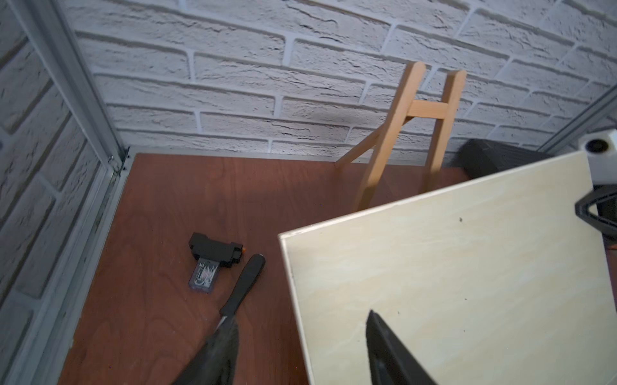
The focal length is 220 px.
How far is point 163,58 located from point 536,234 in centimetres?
51.8

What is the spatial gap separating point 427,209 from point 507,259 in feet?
0.309

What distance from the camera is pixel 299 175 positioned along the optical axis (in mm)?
469

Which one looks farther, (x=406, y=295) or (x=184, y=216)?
(x=184, y=216)

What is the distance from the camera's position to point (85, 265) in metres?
0.303

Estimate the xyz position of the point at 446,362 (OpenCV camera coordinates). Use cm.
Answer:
(11.2, 12.2, 16.9)

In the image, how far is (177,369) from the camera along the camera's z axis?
0.244m

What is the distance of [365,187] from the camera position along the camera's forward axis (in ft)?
1.007

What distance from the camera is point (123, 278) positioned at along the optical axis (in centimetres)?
28.8

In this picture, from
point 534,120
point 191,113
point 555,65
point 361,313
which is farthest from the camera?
point 534,120

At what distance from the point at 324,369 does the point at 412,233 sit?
113 mm

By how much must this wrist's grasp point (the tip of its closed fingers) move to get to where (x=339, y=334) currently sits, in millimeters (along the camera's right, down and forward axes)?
(25, 41, 57)

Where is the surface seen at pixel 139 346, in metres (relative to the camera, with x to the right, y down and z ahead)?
(-0.191, 0.163, 0.250)

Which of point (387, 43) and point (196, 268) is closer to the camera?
point (196, 268)

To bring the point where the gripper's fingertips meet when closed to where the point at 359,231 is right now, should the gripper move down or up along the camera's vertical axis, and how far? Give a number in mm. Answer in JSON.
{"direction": "up", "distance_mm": 26}

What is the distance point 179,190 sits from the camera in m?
0.385

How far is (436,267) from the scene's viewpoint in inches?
6.94

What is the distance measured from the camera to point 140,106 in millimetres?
382

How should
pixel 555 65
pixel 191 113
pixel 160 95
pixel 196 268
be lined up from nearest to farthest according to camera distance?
pixel 196 268 < pixel 160 95 < pixel 191 113 < pixel 555 65

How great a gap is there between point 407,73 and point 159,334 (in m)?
0.412

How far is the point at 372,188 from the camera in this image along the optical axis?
0.309 metres

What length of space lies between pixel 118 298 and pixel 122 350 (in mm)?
59

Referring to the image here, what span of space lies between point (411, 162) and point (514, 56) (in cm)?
28.6

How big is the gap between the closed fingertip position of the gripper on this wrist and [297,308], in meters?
0.051

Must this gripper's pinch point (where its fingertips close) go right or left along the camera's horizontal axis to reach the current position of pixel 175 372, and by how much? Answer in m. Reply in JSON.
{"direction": "left", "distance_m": 0.145}

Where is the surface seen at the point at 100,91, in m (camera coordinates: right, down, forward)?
(-0.336, -0.163, 0.355)

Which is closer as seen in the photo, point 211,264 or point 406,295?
point 406,295
